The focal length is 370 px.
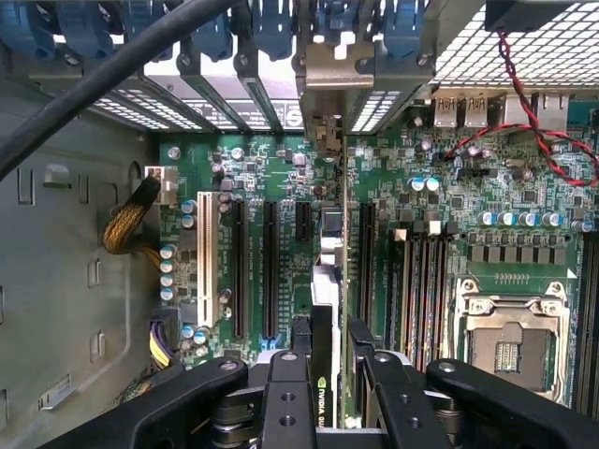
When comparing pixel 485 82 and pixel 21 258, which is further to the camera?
pixel 485 82

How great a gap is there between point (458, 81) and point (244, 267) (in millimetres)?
162

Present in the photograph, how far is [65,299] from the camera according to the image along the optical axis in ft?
0.537

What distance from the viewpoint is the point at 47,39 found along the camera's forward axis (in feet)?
0.394

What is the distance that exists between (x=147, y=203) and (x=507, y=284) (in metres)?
0.222

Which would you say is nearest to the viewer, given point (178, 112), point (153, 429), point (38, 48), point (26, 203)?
point (153, 429)

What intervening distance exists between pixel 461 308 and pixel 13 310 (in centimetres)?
23.5

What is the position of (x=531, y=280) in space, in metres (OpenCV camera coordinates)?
(0.149, 0.033, 0.235)

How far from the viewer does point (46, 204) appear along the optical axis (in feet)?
0.494

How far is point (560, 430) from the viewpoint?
0.074m

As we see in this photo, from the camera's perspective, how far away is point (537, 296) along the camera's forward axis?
0.769 feet

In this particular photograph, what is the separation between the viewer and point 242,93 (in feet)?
0.501

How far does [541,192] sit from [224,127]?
0.202m

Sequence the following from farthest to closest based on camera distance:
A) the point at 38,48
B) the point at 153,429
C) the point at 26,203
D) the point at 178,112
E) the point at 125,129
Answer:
the point at 125,129, the point at 178,112, the point at 26,203, the point at 38,48, the point at 153,429

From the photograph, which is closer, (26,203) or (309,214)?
(26,203)

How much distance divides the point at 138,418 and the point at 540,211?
9.78 inches

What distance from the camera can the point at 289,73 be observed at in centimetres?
13.2

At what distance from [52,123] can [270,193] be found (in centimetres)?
15.2

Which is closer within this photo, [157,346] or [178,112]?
[178,112]

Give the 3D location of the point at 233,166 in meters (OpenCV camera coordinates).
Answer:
(-0.042, -0.040, 0.237)

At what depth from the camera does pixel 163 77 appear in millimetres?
134

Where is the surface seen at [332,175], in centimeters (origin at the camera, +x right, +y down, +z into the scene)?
(2.2, -3.4, 23.5)

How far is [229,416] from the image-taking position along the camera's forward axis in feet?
0.315
